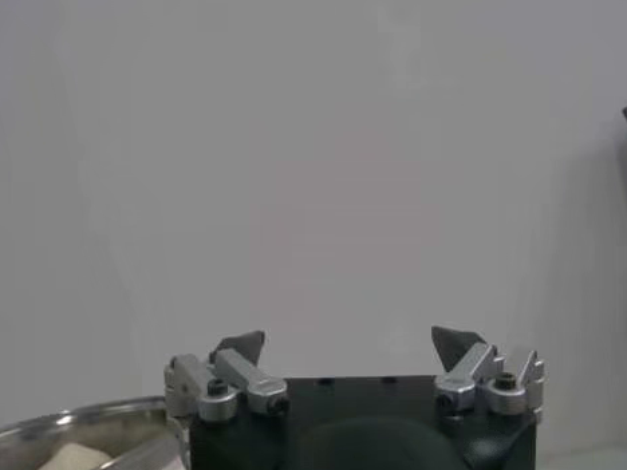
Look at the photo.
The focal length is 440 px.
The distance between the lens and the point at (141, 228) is 66.2 centimetres.
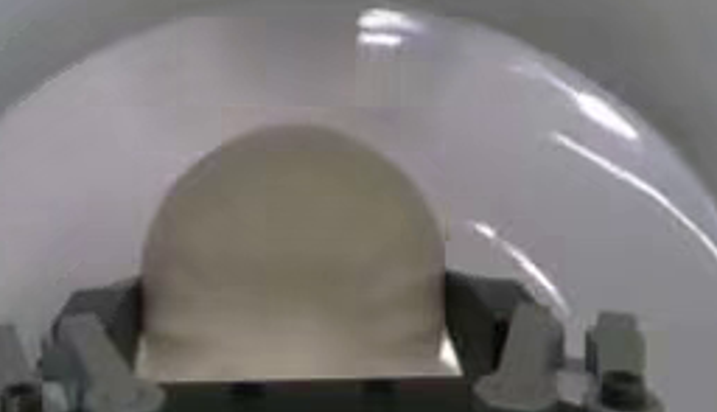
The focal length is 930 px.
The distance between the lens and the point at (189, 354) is 23.1 centimetres.
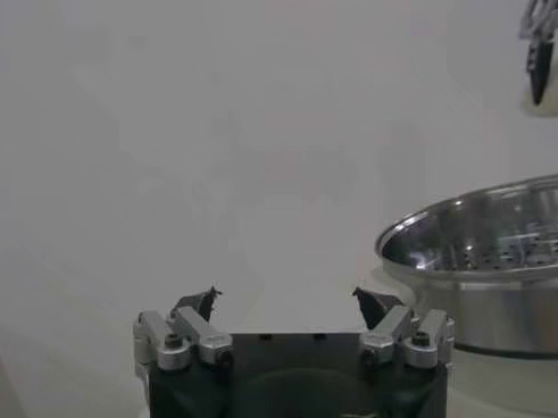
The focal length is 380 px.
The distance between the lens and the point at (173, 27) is 60.0 centimetres.
